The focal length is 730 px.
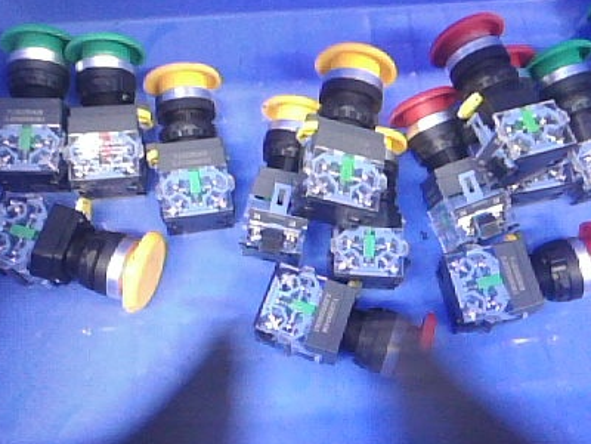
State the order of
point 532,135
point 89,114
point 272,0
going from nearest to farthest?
point 532,135
point 89,114
point 272,0

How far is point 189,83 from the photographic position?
0.355 metres

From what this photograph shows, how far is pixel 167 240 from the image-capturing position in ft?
1.176

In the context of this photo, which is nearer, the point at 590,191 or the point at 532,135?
the point at 532,135

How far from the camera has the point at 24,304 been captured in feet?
1.133

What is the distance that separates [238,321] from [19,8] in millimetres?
190

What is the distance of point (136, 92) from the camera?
0.368 m

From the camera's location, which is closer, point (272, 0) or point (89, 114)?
point (89, 114)

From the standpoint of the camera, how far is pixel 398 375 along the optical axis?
34.4cm

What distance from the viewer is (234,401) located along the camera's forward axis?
1.113 feet

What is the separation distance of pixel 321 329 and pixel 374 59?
0.125 metres

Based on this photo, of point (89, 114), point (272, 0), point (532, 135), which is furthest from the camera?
point (272, 0)

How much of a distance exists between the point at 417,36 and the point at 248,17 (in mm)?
94

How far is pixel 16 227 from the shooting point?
12.97 inches

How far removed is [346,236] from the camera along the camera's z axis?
0.338 metres

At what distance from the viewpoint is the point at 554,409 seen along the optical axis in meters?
0.098

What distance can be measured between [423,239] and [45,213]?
18.3cm

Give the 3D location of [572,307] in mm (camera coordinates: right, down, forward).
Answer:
(135, 41, 356)

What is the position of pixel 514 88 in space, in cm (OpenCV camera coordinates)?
(10.0, -6.1, 33.1)

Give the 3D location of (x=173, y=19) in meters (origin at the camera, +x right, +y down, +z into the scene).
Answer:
(-0.067, -0.110, 0.397)

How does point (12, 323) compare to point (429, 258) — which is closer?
point (12, 323)

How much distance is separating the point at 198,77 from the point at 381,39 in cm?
11.0

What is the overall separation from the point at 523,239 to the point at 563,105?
0.070 m
